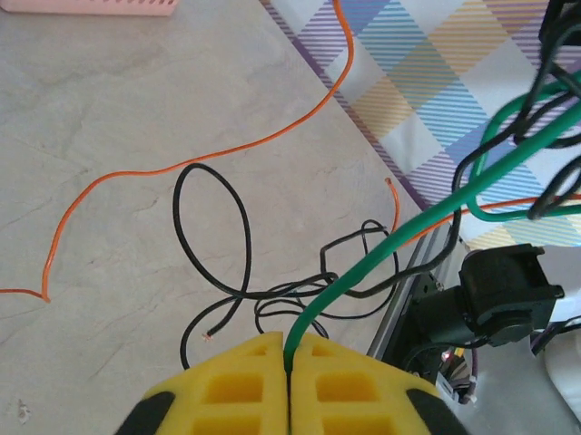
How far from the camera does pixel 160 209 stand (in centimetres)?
28.8

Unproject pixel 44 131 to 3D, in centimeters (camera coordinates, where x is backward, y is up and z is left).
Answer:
(-25.7, 6.3, 17.6)

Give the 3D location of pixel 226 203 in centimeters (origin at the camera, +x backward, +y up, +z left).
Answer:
(-34.0, 1.5, 5.6)

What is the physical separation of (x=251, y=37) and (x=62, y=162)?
39.3 centimetres

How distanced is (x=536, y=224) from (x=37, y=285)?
0.723 m

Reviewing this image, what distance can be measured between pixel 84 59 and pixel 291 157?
0.241 metres

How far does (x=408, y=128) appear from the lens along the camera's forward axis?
667mm

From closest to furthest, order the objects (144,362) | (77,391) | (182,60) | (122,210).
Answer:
1. (77,391)
2. (144,362)
3. (122,210)
4. (182,60)

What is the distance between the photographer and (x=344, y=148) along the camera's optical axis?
56.2cm

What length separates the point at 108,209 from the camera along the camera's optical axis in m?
0.260

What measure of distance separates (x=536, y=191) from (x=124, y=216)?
2.126 feet

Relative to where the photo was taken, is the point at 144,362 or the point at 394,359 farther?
the point at 394,359

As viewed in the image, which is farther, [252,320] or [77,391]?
[252,320]

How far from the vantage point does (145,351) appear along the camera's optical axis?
22.9cm

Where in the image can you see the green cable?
[398,237]

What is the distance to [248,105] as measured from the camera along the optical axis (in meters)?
0.446

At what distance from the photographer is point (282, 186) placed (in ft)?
1.343

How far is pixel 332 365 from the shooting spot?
7.3 cm
